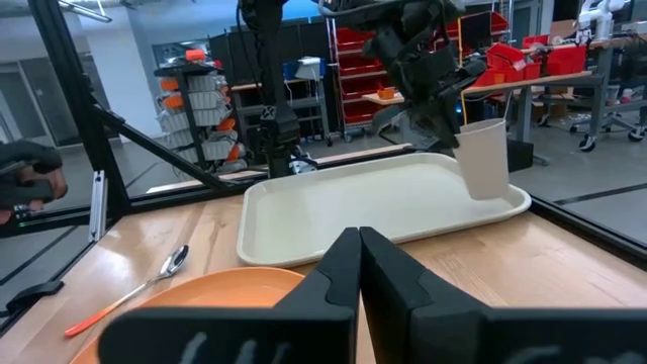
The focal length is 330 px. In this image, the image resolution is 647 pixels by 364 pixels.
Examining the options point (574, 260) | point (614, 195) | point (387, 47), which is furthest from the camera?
point (614, 195)

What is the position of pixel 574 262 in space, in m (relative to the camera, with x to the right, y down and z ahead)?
(0.286, 0.089, 0.368)

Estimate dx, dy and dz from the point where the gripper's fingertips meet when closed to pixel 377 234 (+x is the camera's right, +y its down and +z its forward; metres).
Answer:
(0.006, -0.003, -0.010)

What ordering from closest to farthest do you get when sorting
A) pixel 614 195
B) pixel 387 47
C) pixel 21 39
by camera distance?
pixel 387 47 → pixel 614 195 → pixel 21 39

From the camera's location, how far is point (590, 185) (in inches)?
89.83

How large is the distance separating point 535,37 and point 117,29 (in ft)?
16.790

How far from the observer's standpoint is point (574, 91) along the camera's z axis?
10.746 feet

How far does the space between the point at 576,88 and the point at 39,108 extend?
6.476 metres

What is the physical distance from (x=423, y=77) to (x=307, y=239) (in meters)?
0.284

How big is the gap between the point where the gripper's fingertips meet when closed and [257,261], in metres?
0.340

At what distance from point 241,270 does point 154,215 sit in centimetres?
38.2

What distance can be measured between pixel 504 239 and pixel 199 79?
8.139ft

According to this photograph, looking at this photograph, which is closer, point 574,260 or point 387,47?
point 574,260

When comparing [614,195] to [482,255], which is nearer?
[482,255]

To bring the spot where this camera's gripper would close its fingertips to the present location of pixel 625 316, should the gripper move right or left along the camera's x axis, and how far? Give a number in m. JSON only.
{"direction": "right", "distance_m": 0.021}

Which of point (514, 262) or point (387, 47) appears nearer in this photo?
point (514, 262)

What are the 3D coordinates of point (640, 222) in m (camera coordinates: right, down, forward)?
(1.737, 0.211, 1.778)

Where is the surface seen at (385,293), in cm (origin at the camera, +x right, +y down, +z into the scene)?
(1.4, 2.4, 7.3)

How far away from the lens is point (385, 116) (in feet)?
1.502

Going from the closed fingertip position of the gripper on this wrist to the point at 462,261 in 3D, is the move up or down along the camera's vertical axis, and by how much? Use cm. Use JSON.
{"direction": "down", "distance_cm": 7.5}

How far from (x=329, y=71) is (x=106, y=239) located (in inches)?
145.70

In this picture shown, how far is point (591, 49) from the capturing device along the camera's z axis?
8.465 ft

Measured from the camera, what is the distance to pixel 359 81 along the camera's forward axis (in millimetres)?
3878

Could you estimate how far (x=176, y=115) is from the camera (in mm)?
2467

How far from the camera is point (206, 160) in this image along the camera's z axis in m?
2.615

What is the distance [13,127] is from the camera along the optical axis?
14.215 feet

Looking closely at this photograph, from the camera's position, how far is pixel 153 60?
4.586 metres
